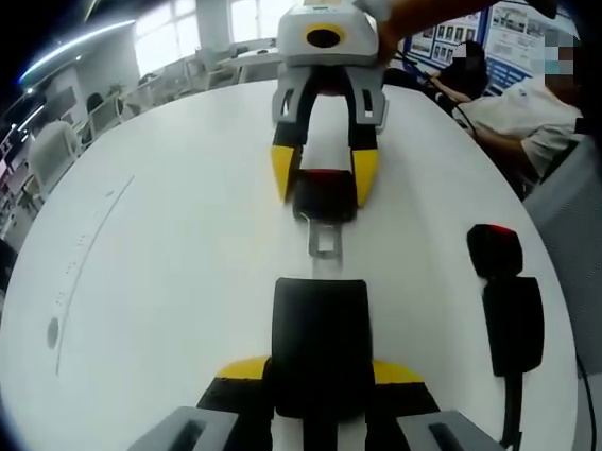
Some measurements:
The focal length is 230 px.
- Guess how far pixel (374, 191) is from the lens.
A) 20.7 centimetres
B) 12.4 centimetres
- A)
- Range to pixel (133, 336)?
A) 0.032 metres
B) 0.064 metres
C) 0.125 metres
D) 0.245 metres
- C)
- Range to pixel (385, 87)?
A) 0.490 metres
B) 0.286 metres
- A)
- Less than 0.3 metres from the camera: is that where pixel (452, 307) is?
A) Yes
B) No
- A)
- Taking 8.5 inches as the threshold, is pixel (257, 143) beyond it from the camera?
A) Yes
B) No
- A)
